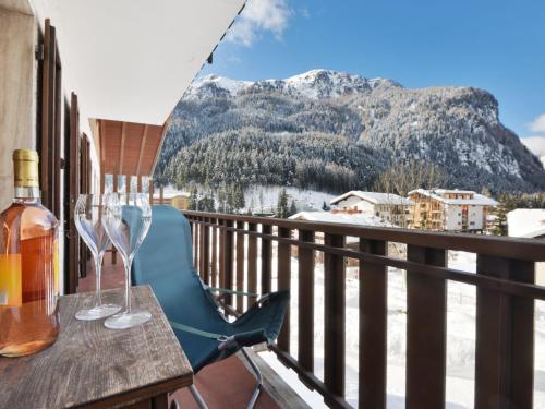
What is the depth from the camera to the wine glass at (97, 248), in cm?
80.5
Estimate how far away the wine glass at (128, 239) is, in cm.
80.4
